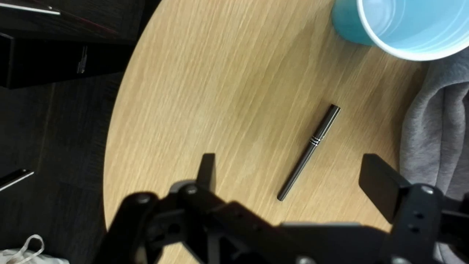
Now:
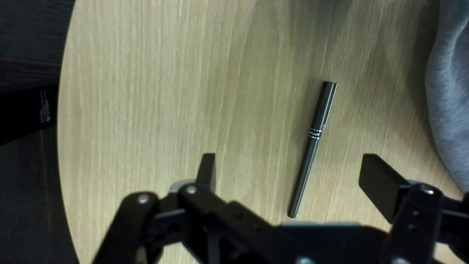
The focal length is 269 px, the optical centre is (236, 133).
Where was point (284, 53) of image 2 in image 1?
[308, 75]
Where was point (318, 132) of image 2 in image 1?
[318, 141]
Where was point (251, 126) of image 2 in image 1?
[268, 123]
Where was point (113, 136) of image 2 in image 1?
[161, 103]
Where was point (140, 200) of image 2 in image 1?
on the gripper
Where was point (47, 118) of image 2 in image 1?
[82, 71]
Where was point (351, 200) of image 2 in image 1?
[327, 198]
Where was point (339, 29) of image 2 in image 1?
[353, 69]
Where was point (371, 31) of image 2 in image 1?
[375, 77]
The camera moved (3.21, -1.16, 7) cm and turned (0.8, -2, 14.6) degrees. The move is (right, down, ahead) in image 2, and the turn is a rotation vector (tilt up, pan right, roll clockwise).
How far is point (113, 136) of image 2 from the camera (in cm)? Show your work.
Match in image 1: (161, 103)
Lens distortion: small
Corrected for the turn = (161, 103) rotated by (-0.8, 2, -14.6) degrees = (166, 125)
Shift in x = 166 - 113 = 53 px
Pixels from centre = 166 - 236 = -70 px
Depth = (focal length × move right - pixels from centre × move ahead) / shift = (269 × 3.21 - (-70) × 7) / 53 = (863.49 - (-490)) / 53 = 1353.49 / 53 = 25.5 cm
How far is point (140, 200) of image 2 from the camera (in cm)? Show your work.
Match in image 1: it moves with the camera, so can't triangulate
Depth by eye ≈ 10.5 cm
